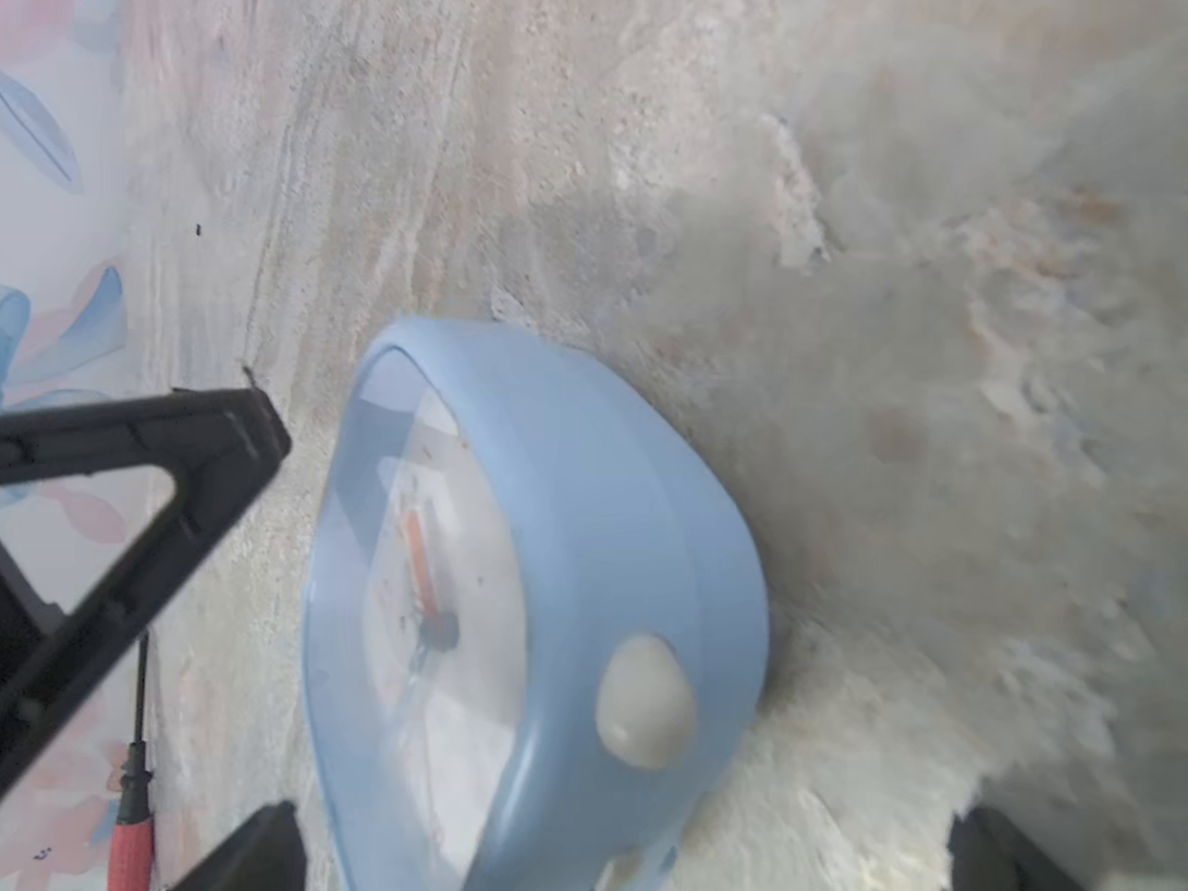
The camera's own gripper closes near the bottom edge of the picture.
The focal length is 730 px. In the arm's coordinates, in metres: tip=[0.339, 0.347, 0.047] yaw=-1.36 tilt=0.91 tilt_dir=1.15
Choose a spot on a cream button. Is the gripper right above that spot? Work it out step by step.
Cream button: pixel (648, 697)
Going straight down, the gripper lands at: (642, 852)
Error right in the image: about 0.006 m
Error up in the image: about 0.020 m
Image right, in the arm's axes = (cos(yaw), sin(yaw)) = (cos(-1.36), sin(-1.36)) = (0.209, -0.978)
Image up, in the arm's axes = (-sin(yaw), cos(yaw)) = (0.978, 0.209)
Move = error right * image right + error up * image up = 0.006 * (0.209, -0.978) + 0.020 * (0.978, 0.209) = (0.021, -0.002) m
Target = tip + move = (0.339, 0.347) + (0.021, -0.002) = (0.360, 0.345) m
Length of the move = sqrt(0.021^2 + (-0.002)^2) = 0.021 m
Lined up (within 0.02 m)? 0.021 >= 0.02, so no
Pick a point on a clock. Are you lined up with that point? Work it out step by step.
Clock: pixel (544, 626)
Going straight down, the gripper lands at: (642, 852)
Error right in the image: about -0.002 m
Error up in the image: about 0.028 m
Image right, in the arm's axes = (cos(yaw), sin(yaw)) = (cos(-1.36), sin(-1.36)) = (0.209, -0.978)
Image up, in the arm's axes = (-sin(yaw), cos(yaw)) = (0.978, 0.209)
Move = error right * image right + error up * image up = -0.002 * (0.209, -0.978) + 0.028 * (0.978, 0.209) = (0.027, 0.008) m
Target = tip + move = (0.339, 0.347) + (0.027, 0.008) = (0.366, 0.355) m
Length of the move = sqrt(0.027^2 + 0.008^2) = 0.028 m
Lined up (within 0.02 m)? 0.028 >= 0.02, so no
